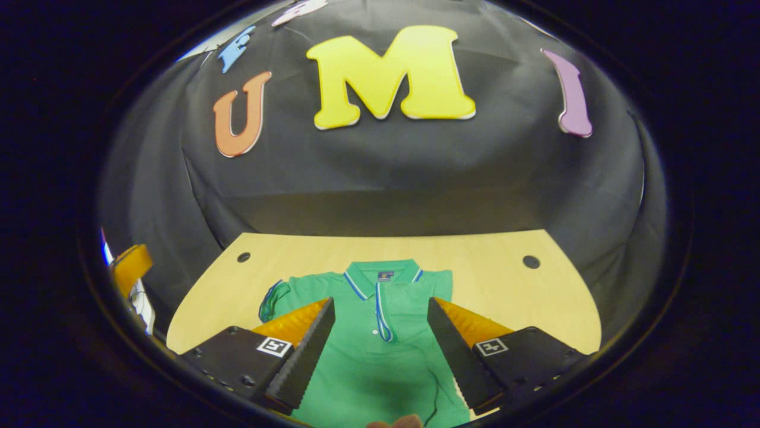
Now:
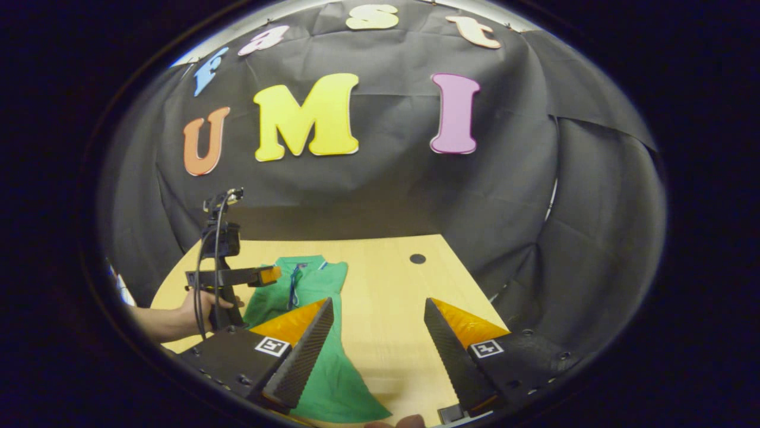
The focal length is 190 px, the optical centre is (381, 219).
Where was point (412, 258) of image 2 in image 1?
[525, 261]
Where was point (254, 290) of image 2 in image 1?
hidden
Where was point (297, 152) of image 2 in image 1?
[381, 113]
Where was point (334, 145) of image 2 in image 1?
[441, 104]
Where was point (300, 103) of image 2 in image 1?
[380, 53]
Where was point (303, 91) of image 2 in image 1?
[381, 42]
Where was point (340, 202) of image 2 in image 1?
[446, 187]
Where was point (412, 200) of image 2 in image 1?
[530, 189]
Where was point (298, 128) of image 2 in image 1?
[381, 81]
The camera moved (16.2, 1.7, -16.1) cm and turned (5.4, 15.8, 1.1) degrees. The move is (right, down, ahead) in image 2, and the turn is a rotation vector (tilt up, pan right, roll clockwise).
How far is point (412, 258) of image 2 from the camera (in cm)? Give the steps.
Match in image 1: (525, 261)
Lens distortion: too large to triangulate
Depth ≈ 60.4 cm
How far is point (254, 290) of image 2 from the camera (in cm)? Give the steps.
Match in image 1: hidden, so can't triangulate
Depth ≈ 41.0 cm
